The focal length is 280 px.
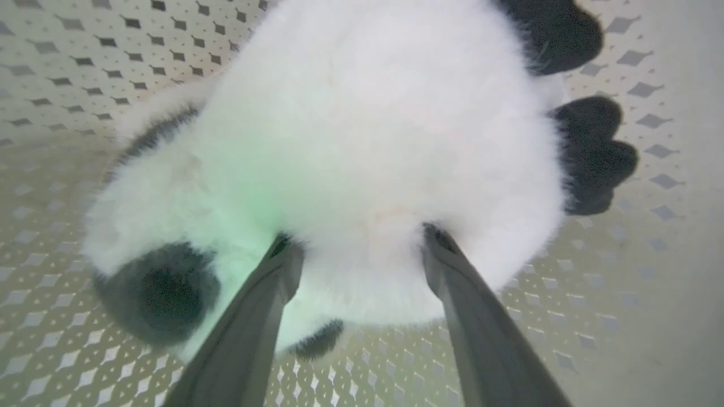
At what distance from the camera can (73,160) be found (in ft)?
0.476

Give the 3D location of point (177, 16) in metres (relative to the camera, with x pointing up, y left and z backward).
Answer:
(0.086, 0.086, -0.128)

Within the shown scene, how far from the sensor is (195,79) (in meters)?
0.167

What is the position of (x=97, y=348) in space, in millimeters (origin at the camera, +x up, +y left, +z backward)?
(-73, 125, -126)

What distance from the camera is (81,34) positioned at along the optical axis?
0.110 meters

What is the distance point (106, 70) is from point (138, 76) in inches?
0.61

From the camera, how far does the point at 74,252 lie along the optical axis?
0.136 metres

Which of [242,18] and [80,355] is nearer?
[80,355]

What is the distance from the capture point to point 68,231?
0.449ft

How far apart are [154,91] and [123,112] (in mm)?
21

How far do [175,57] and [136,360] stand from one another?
16.3 centimetres

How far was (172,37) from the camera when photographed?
0.138m

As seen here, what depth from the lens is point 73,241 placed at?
0.138 m

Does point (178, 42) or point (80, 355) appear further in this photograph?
point (178, 42)

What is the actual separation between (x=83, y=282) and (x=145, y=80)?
0.367 ft

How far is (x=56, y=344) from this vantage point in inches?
4.46

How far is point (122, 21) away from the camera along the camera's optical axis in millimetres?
116

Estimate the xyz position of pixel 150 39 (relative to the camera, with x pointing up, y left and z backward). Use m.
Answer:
(0.077, 0.102, -0.132)

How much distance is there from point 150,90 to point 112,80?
2.0cm

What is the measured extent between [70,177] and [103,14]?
0.295 feet
